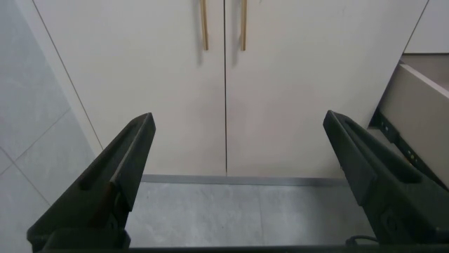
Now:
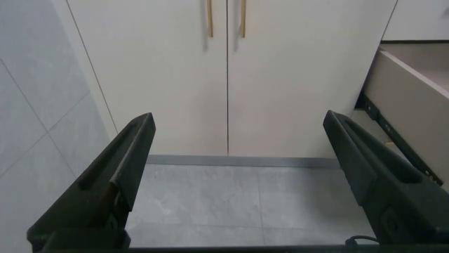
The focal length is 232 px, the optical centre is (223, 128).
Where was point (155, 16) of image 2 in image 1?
[140, 26]
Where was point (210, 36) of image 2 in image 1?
[205, 49]
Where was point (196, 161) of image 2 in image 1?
[192, 180]
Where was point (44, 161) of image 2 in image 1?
[9, 196]
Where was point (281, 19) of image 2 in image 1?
[287, 29]
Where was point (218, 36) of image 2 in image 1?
[214, 48]
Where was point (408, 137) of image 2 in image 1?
[439, 168]
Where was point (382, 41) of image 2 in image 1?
[404, 53]
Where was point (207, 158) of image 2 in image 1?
[203, 177]
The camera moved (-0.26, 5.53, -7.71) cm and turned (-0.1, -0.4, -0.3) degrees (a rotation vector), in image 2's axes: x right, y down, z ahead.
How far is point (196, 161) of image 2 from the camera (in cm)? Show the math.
In image 1: (192, 180)
Lens distortion: small
Corrected for the turn = (192, 180) rotated by (0.1, 0.4, 0.3) degrees = (193, 179)
Parallax in y = 179 - 161 = 18 px
Pixels from centre = 179 - 128 = 51 px
Depth = (focal length * move down - pixels from centre * move ahead) / parallax = (232 * 5.53 - 51 * (-7.71)) / 18 = (1282.96 - (-393.21)) / 18 = 1676.17 / 18 = 93.1 cm
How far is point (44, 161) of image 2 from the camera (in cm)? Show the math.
In image 1: (9, 196)
Lens distortion: small
Corrected for the turn = (9, 196) rotated by (0.1, 0.4, 0.3) degrees = (12, 194)
Parallax in y = 194 - 161 = 33 px
Pixels from centre = 194 - 128 = 66 px
Depth = (focal length * move down - pixels from centre * move ahead) / parallax = (232 * 5.53 - 66 * (-7.71)) / 33 = (1282.96 - (-508.86)) / 33 = 1791.82 / 33 = 54.3 cm
